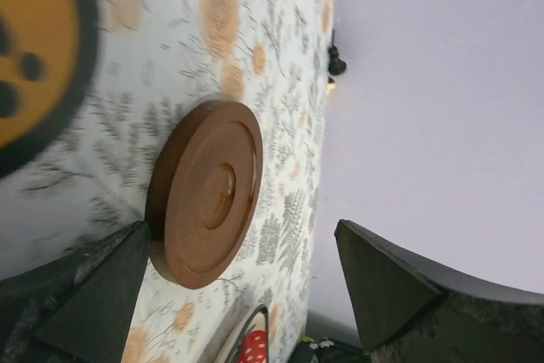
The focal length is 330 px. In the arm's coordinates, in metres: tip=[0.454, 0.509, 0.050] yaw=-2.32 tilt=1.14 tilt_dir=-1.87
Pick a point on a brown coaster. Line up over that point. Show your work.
Brown coaster: at (205, 183)
Going straight down, the gripper lands at: (184, 208)
Error right in the image ≈ 0.019 m
Error up in the image ≈ 0.005 m
Image right, in the arm's axes = (cos(yaw), sin(yaw)) = (cos(-2.32), sin(-2.32)) = (-0.681, -0.732)
Image up, in the arm's axes = (-sin(yaw), cos(yaw)) = (0.732, -0.681)
Move = error right * image right + error up * image up = 0.019 * (-0.681, -0.732) + 0.005 * (0.732, -0.681) = (-0.009, -0.017) m
New position = tip + move = (0.454, 0.509) + (-0.009, -0.017) = (0.445, 0.492) m
Distance to move = sqrt((-0.009)^2 + (-0.017)^2) = 0.019 m
Lined up before moving (within 0.02 m)? 0.019 < 0.02, so yes
